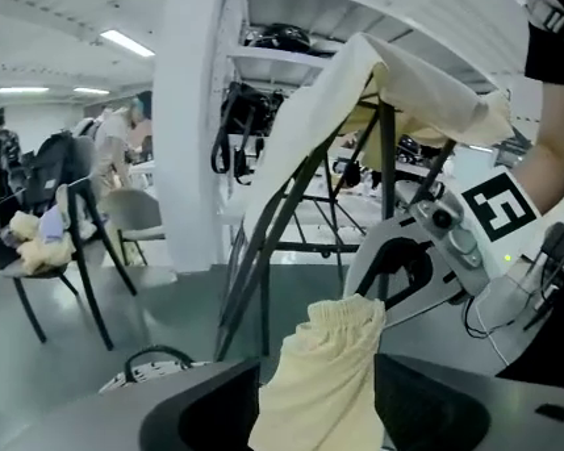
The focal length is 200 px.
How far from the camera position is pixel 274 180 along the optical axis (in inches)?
12.43

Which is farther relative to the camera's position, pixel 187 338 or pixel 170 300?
pixel 170 300

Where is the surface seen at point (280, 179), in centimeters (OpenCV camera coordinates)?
(-0.3, -6.9, 29.8)

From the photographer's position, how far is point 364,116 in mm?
698

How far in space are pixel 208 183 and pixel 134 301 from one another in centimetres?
71.9

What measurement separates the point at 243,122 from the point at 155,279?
3.178 feet

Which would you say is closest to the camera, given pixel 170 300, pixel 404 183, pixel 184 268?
pixel 170 300

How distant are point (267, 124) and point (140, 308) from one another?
1.096 m

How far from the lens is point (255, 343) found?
0.727 metres

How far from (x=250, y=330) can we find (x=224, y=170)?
2.491ft

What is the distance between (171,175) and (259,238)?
0.791m

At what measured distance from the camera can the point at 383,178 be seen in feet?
1.068

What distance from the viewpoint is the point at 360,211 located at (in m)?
1.474

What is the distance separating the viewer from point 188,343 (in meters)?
0.711

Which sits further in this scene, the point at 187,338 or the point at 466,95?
the point at 187,338

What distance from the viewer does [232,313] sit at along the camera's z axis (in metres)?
0.428

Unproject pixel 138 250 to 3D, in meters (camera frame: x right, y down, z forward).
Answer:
(-1.172, 0.167, 1.485)

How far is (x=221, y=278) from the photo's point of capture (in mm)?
1100

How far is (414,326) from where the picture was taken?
827 mm

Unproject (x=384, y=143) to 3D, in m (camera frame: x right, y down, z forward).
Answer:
(0.164, -0.141, 0.296)

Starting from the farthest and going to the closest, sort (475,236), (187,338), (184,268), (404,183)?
(404,183), (184,268), (187,338), (475,236)

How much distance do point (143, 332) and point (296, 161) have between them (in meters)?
0.963
